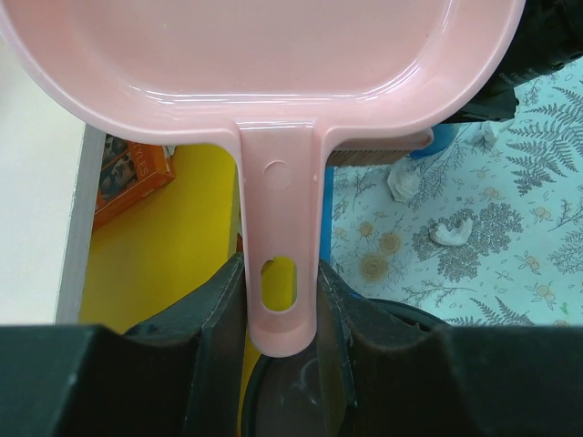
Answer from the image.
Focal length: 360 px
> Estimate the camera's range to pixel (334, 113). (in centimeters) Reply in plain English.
About 12.1 centimetres from the camera.
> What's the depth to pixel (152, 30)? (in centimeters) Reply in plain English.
Pixel (152, 30) sits about 11.0 centimetres away.
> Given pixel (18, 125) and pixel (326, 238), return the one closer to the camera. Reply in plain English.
Pixel (18, 125), by the look of it.
